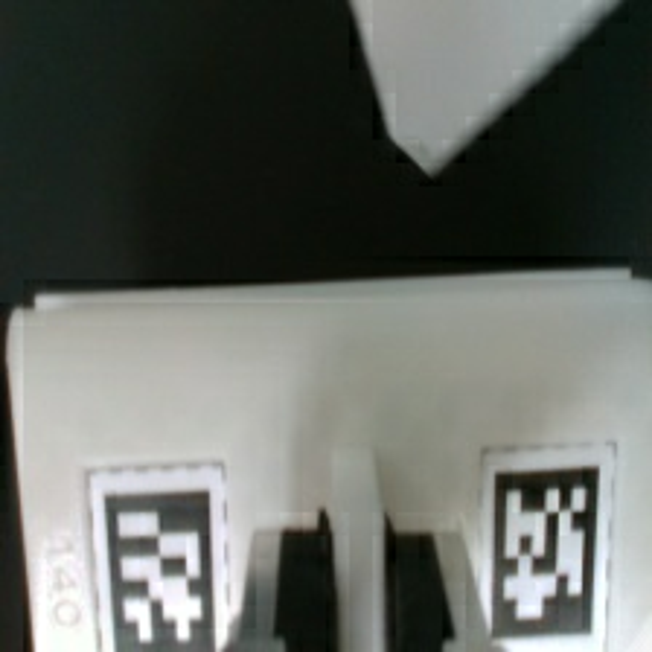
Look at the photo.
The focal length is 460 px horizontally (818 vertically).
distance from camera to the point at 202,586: 8.4 cm
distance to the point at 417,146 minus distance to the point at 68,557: 2.9 cm
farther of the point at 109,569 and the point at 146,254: the point at 146,254
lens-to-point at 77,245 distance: 11.5 cm
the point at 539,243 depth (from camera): 11.5 cm
